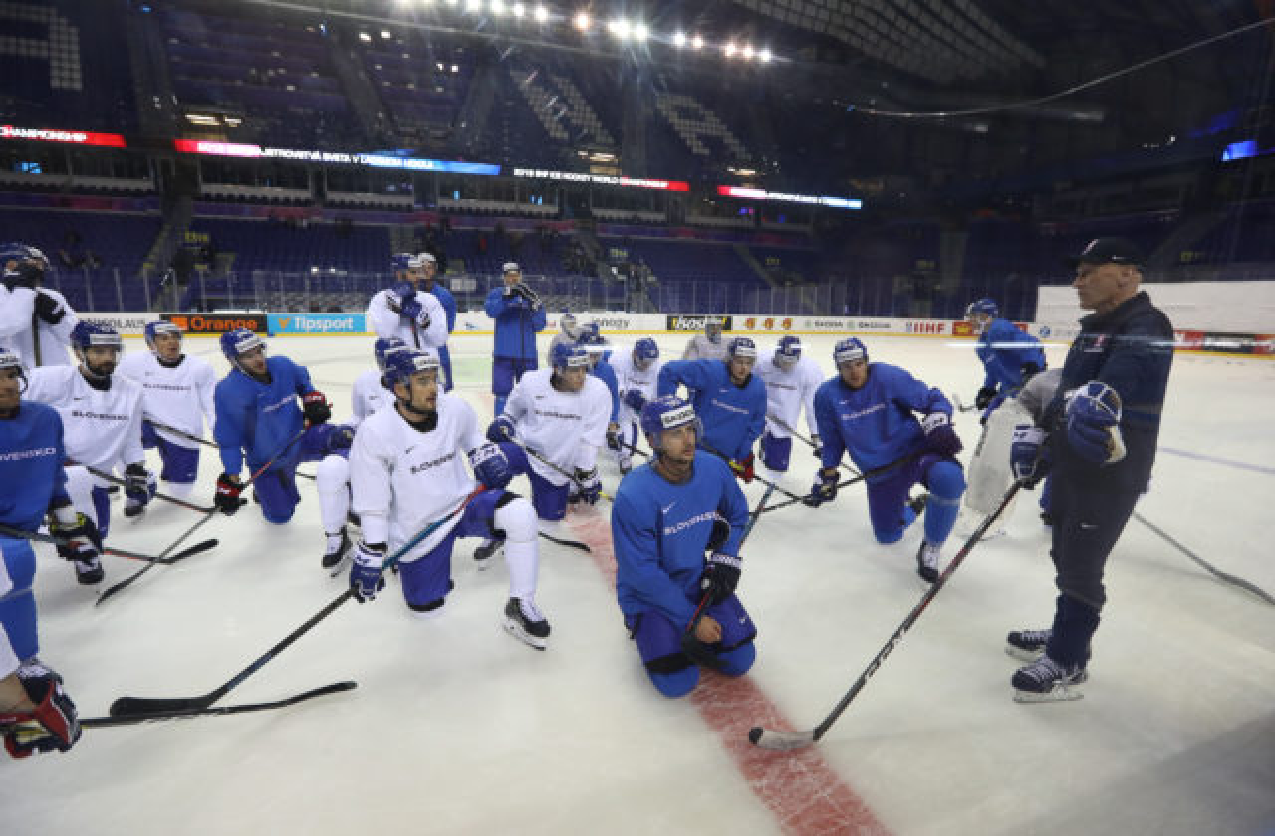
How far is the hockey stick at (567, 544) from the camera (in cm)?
418.4
